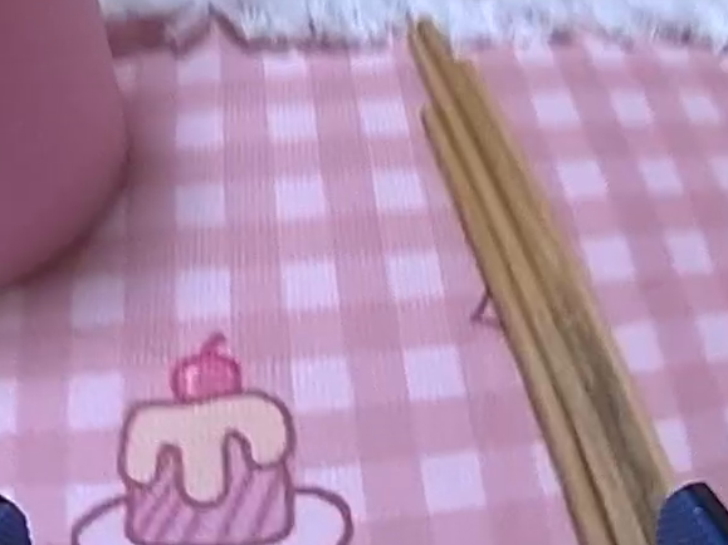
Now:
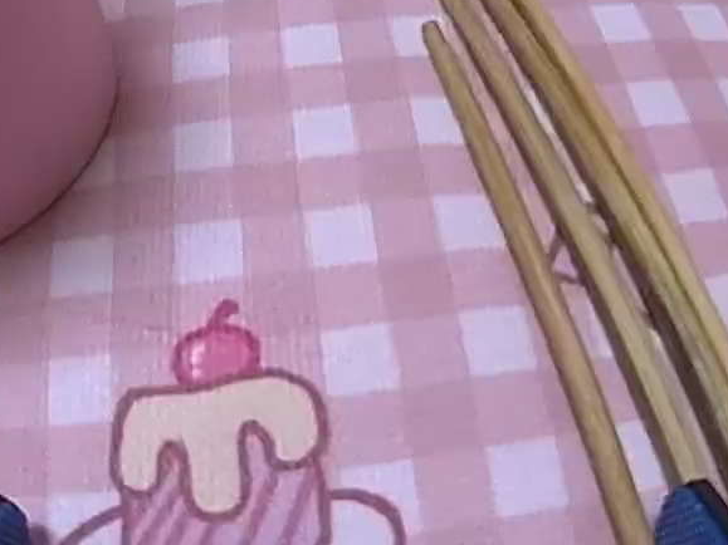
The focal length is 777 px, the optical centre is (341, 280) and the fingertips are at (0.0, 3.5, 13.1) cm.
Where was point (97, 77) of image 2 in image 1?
[112, 143]
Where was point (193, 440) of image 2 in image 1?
[186, 443]
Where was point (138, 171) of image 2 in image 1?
[146, 222]
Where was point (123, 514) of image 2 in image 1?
[128, 501]
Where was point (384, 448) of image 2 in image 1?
[339, 454]
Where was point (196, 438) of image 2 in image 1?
[189, 442]
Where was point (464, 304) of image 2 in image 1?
[408, 342]
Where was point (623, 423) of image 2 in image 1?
[533, 442]
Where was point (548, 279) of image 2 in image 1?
[478, 324]
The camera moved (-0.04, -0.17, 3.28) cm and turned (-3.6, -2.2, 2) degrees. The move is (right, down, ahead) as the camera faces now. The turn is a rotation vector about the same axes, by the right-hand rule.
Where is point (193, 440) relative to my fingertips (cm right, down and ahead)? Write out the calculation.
In image 1: (186, 443)
Lens distortion: too large to triangulate
Depth by eye ≈ 12.3 cm
Right of the camera = (x − centre x) × depth / focal length = (193 − 341) × 12.3 / 777 = -2.3 cm
Down from the camera = (y − centre y) × depth / focal length = (440 − 280) × 12.3 / 777 = 2.5 cm
From the fingertips = (right, down, depth) − fingertips = (-2.3, 2.5, 12.3) − (0.0, 3.5, 13.1) = (-2.3, -1.0, -0.8) cm
Between the fingers? maybe
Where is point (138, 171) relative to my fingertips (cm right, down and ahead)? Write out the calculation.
In image 1: (146, 222)
Lens distortion: small
Corrected for the turn = (146, 222) rotated by (3.6, 2.2, -2) degrees = (174, 180)
Parallax in x = 174 − 138 = 36 px
Pixels from centre = 174 − 341 = -167 px
Depth = (focal length × move right − pixels from centre × move ahead) / parallax = (777 × (-0.04) − (-167) × 3.28) / 36 = (-31.08 − (-547.76)) / 36 = 516.68 / 36 = 14.4 cm
Right of the camera ≈ -3.9 cm
Down from the camera ≈ -2.1 cm
From the fingertips = (right, down, depth) − fingertips = (-3.9, -2.1, 14.4) − (0.0, 3.5, 13.1) = (-3.9, -5.6, 1.3) cm
Between the fingers? no
